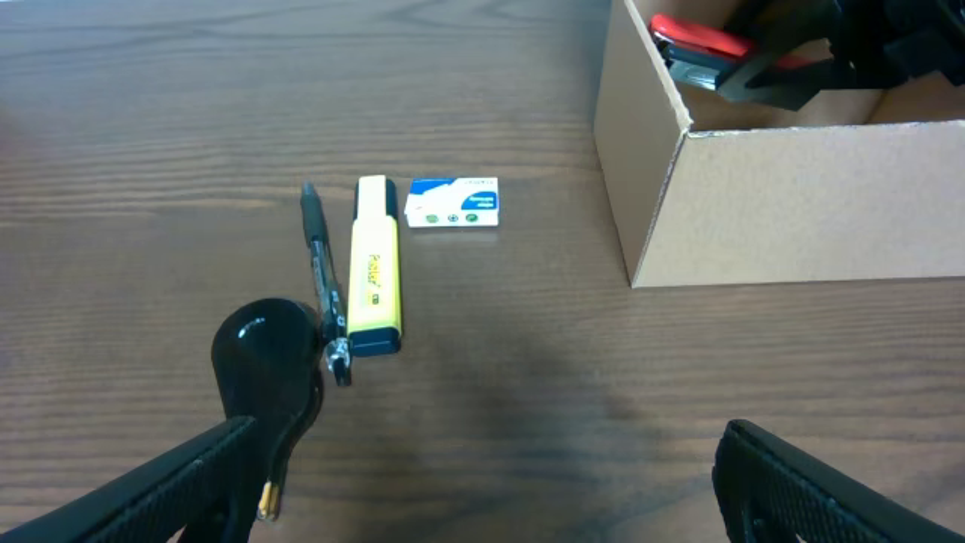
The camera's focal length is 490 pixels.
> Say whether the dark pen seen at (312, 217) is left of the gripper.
Yes
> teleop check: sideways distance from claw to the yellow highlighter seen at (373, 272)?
0.06 m left
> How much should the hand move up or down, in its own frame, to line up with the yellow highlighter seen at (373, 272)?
0.04 m down
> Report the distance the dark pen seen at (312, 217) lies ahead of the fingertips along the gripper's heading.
Approximately 0.20 m
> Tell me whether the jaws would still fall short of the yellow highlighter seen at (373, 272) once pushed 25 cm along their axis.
No
